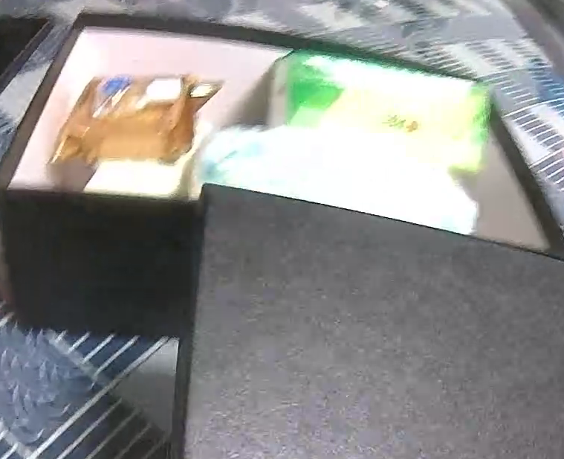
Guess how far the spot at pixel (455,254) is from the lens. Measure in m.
0.175 metres.
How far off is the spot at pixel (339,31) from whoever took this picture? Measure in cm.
70.1 centimetres.
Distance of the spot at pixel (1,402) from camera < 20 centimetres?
No.
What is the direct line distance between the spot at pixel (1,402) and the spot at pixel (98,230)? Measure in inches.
4.7 inches.
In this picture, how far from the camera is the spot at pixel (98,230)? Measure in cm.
25.3 centimetres.
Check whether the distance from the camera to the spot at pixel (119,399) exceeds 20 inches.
No.
